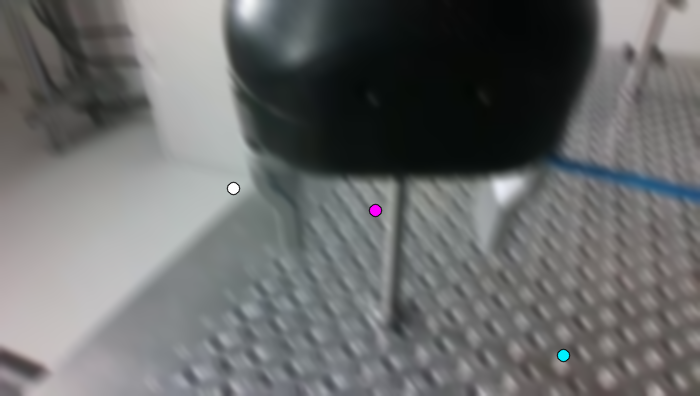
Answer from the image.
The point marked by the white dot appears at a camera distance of one hundred fifty-eight centimetres.
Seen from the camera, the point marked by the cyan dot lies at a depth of twenty-four centimetres.
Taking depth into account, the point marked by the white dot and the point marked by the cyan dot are one hundred forty-three centimetres apart.
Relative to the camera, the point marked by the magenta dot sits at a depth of thirty-three centimetres.
